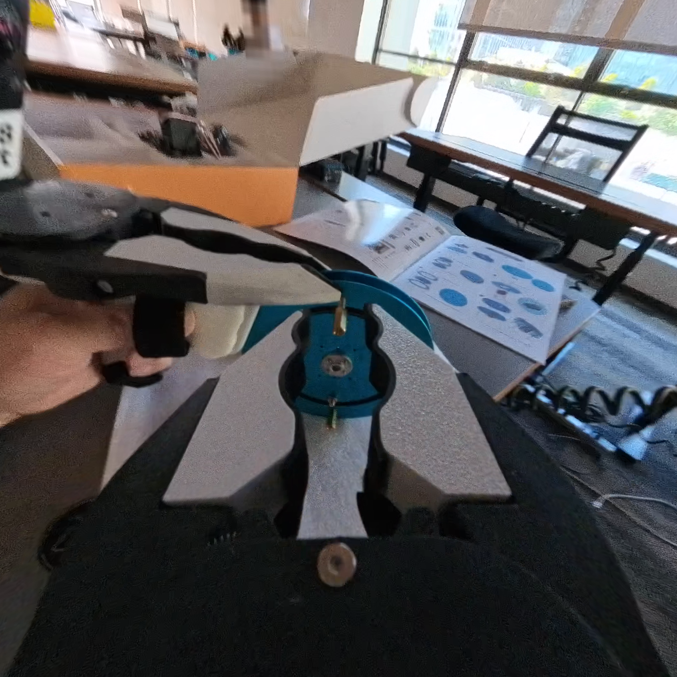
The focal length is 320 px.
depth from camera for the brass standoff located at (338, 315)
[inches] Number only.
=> 6.3
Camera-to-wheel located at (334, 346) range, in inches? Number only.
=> 7.7
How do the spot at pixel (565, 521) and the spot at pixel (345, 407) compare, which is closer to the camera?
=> spot at pixel (565, 521)
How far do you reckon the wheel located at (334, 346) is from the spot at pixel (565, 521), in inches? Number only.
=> 5.8
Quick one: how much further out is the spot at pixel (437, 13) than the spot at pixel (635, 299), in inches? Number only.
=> 27.6
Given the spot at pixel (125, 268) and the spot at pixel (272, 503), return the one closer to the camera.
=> spot at pixel (272, 503)
